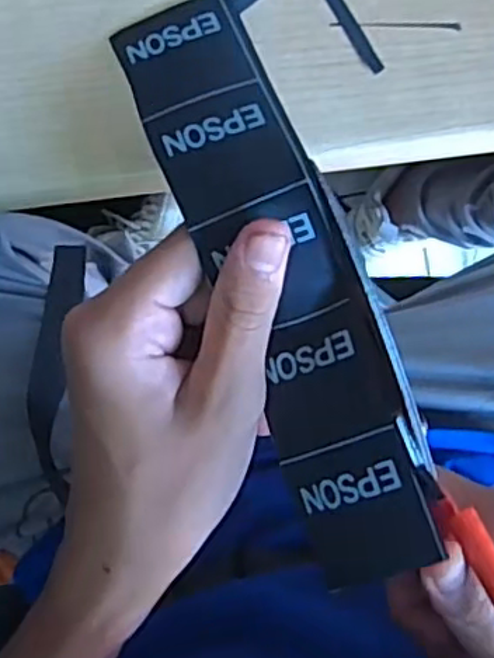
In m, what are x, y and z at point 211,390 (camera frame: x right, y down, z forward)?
(-0.010, 0.018, 0.237)

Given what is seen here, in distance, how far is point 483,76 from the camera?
10.47 inches

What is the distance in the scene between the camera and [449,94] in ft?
0.874

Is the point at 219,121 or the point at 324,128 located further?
the point at 324,128

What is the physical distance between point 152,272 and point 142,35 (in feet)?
0.275

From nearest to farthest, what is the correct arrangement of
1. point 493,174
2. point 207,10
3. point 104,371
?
1. point 104,371
2. point 207,10
3. point 493,174

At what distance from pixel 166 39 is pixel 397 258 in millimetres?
807

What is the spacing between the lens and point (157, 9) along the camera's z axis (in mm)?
260

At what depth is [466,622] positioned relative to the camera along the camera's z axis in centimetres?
25.4

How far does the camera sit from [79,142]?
267 mm

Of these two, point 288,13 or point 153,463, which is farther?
point 288,13

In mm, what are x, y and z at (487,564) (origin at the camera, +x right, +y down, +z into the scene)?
(73, 71, 246)

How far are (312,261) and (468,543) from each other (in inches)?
3.90

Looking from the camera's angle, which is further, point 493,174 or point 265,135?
point 493,174

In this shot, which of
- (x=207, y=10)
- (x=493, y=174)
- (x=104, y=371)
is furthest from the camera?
(x=493, y=174)

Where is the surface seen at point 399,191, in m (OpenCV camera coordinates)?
(0.178, -0.160, 0.910)

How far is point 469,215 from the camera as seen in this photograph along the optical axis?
0.804m

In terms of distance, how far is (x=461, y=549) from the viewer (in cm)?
24.6

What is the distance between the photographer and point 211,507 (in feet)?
0.817

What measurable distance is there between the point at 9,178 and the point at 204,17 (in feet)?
0.280

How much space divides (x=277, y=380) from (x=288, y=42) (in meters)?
0.115

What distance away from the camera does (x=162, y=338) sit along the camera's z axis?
23.6 cm
